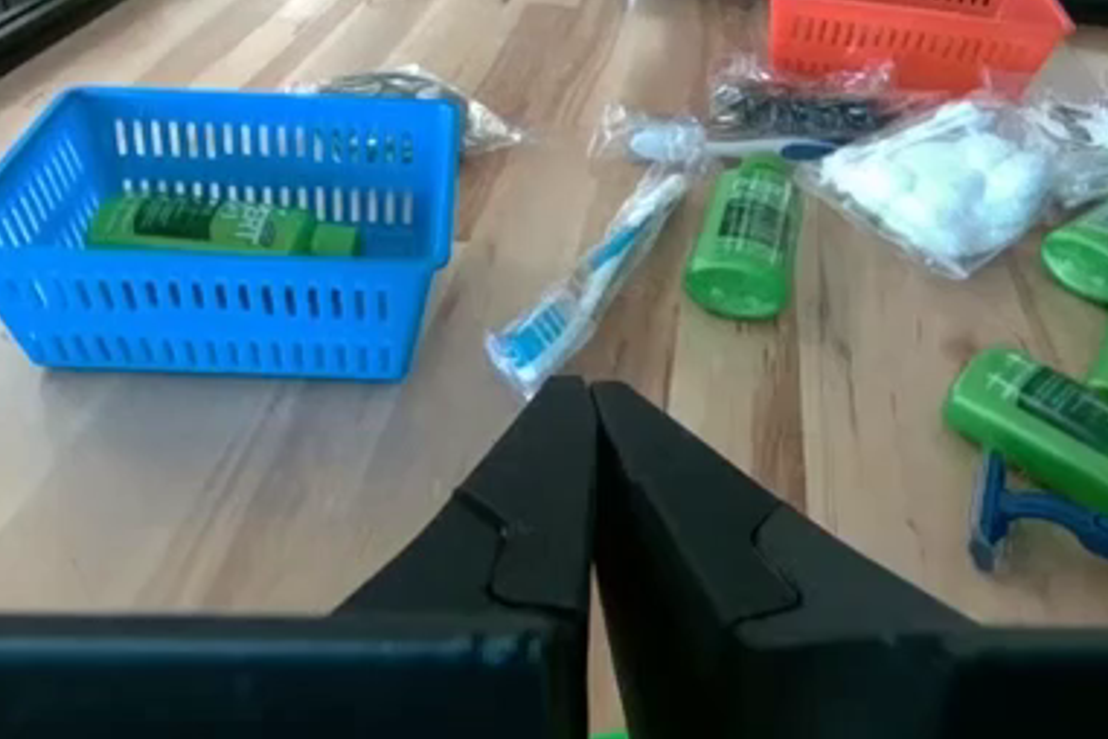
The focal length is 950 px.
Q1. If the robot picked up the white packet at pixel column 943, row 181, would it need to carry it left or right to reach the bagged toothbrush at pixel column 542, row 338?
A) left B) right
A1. A

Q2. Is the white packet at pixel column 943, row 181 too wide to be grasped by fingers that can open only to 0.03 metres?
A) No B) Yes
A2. B

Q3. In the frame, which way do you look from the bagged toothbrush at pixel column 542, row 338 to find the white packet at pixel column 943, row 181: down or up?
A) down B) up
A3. B

